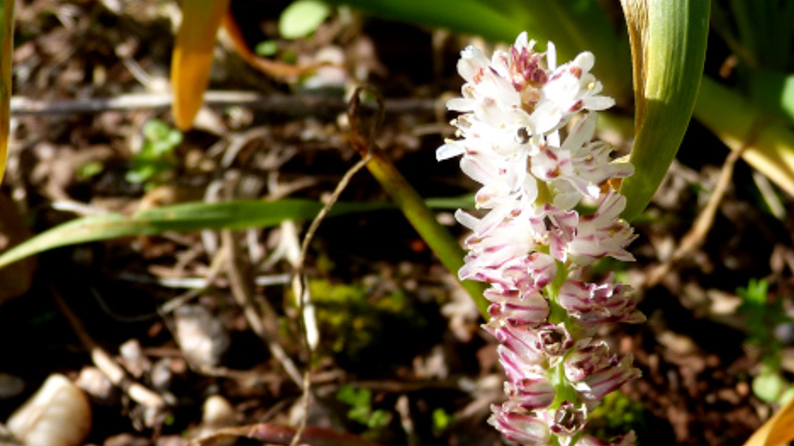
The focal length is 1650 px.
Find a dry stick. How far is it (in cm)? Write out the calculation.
Position in the image: (109, 362)
Opposite edges: (50, 287), (156, 412)
Size in pixels = sqrt((156 - 50)**2 + (412 - 287)**2) = 164 px
Real size ~ 3.5 cm
Distance from the camera = focal length * real size / size in pixels = 1650 * 3.5 / 164 = 35.2 cm
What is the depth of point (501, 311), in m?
0.235
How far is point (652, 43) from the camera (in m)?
0.247
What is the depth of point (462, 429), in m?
0.341
